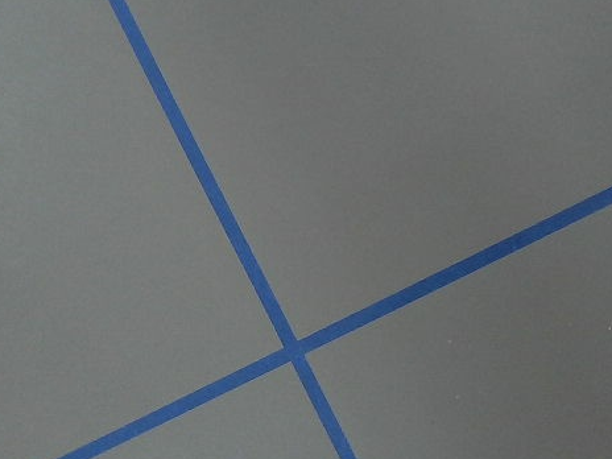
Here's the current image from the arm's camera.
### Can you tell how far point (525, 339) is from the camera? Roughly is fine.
41 centimeters

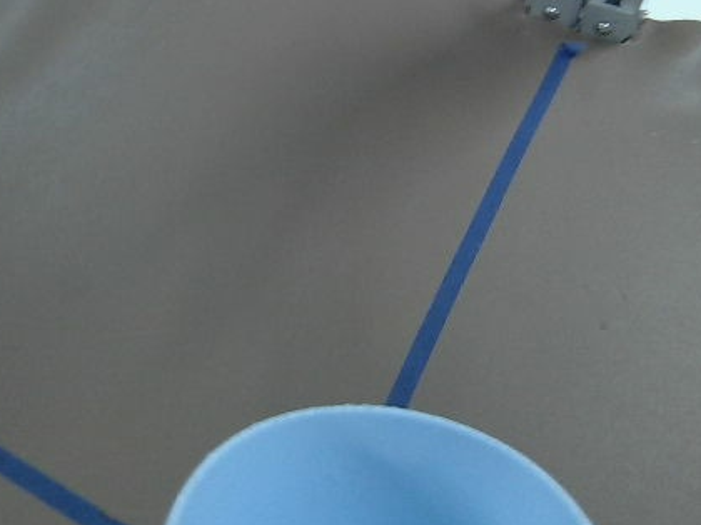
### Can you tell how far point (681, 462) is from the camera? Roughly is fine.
36 centimeters

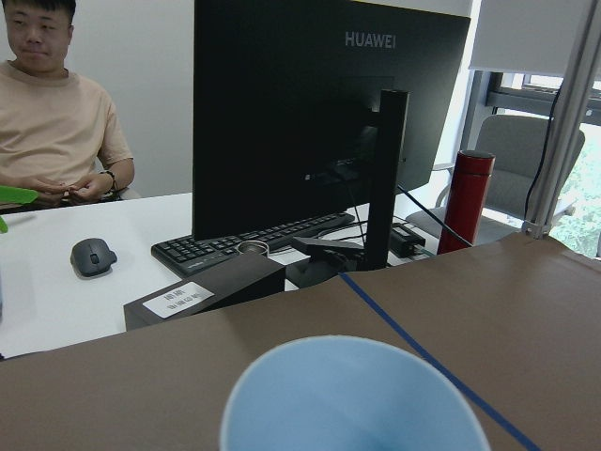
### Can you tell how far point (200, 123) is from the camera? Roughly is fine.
52 centimeters

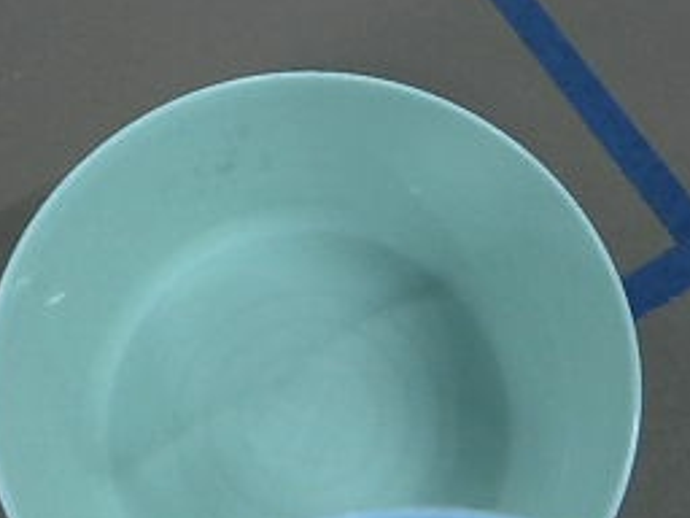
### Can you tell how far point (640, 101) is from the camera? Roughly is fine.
30 centimeters

